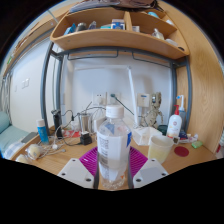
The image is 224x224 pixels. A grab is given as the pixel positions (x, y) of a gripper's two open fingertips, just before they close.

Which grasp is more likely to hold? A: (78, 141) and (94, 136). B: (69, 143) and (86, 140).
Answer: A

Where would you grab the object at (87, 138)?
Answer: [[78, 139], [93, 136]]

